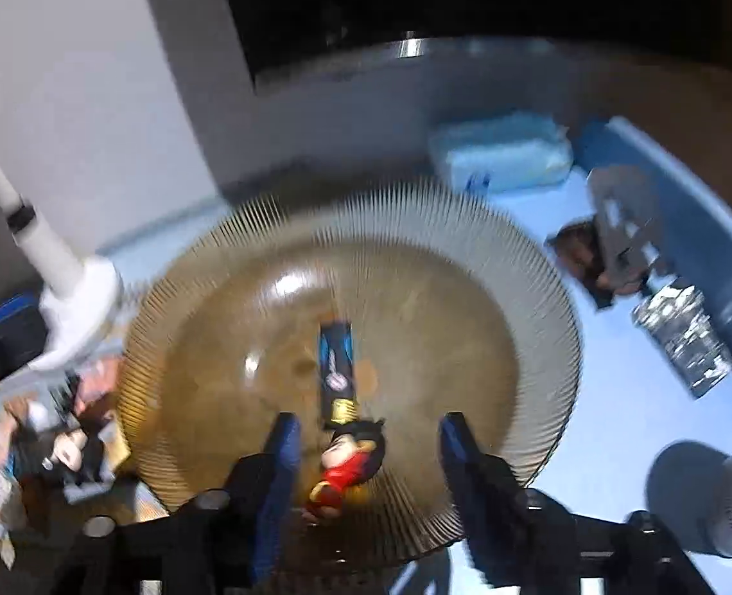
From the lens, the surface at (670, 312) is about 249 millimetres away.
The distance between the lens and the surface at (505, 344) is 266 millimetres.
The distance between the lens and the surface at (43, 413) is 259 millimetres.
